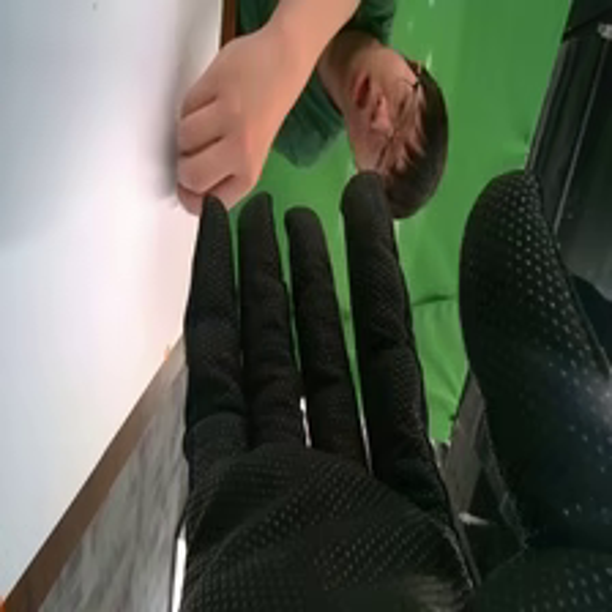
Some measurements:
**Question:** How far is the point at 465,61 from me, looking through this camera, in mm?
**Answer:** Looks like 1274 mm.

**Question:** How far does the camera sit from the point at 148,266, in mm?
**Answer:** Its depth is about 300 mm.

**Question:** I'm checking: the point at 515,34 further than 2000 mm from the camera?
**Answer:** Nope.

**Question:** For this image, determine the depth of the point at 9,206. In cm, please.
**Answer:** The point at 9,206 sits about 15.5 cm away.

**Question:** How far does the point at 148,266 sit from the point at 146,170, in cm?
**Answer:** Roughly 5.5 cm.

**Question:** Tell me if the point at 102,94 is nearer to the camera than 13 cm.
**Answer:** Nope.

